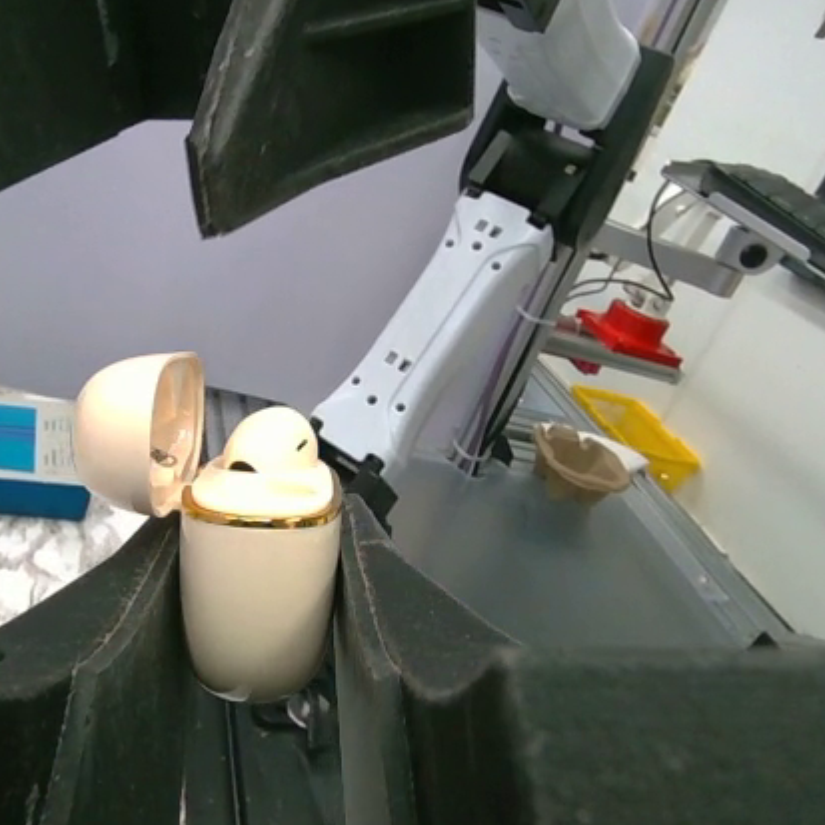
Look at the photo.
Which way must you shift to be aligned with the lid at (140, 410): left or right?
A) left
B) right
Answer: A
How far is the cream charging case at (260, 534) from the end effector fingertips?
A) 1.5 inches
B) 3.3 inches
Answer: A
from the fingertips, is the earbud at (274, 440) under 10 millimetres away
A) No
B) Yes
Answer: A
